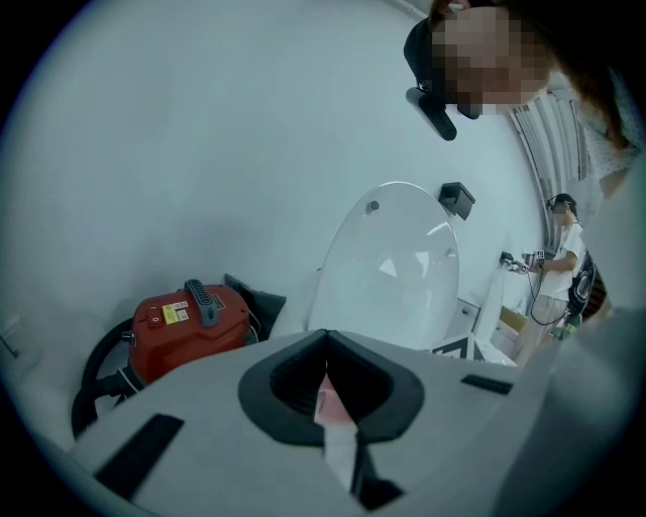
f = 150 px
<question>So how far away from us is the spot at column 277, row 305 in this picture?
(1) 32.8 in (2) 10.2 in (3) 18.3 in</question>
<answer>(3)</answer>
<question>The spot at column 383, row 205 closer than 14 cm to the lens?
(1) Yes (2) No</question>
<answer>(2)</answer>
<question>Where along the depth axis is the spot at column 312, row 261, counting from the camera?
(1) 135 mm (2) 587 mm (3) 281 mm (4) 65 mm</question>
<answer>(2)</answer>
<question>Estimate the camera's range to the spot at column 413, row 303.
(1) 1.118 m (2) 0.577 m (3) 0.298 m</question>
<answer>(3)</answer>
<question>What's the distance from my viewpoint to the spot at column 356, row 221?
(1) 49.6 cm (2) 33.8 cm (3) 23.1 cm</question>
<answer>(3)</answer>
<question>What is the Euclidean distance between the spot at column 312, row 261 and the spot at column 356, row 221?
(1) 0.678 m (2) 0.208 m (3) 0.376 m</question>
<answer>(3)</answer>
